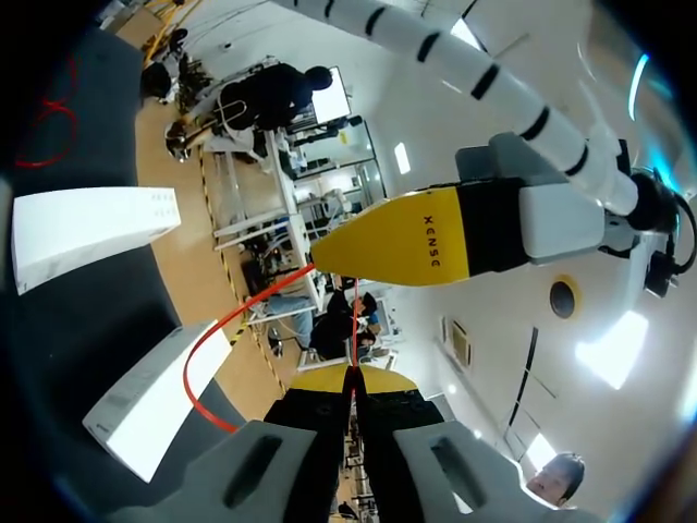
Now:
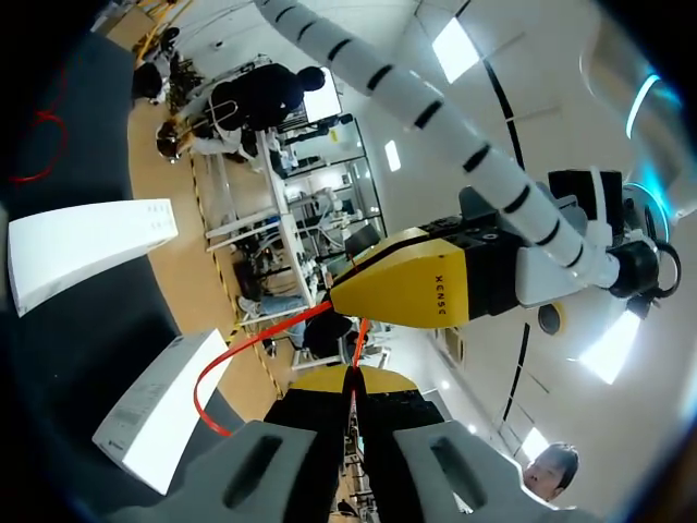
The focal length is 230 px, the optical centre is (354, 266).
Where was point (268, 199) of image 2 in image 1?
[277, 200]
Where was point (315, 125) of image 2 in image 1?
[324, 127]
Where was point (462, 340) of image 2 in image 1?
[470, 344]
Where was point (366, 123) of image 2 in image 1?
[375, 125]
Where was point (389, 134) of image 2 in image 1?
[398, 136]
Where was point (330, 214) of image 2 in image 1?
[339, 215]
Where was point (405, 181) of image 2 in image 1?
[415, 183]
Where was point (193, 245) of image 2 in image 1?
[200, 243]
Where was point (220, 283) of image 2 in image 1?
[227, 282]
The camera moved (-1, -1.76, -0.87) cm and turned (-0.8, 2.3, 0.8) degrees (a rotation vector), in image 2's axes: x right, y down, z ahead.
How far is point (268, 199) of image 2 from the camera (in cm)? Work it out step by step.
Same point in image 1: (277, 200)
Lens distortion: too large to triangulate
Depth ≈ 397.1 cm
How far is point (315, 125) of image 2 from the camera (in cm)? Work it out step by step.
Same point in image 1: (324, 127)
Lens distortion: too large to triangulate
Depth ≈ 268.1 cm
